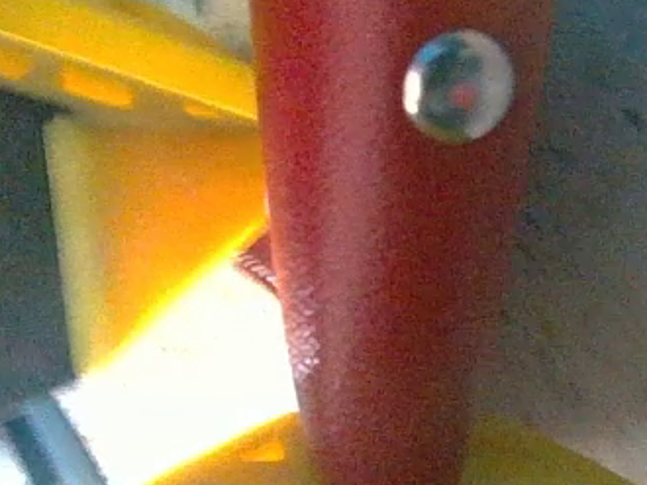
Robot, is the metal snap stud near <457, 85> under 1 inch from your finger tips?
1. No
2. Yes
1. No
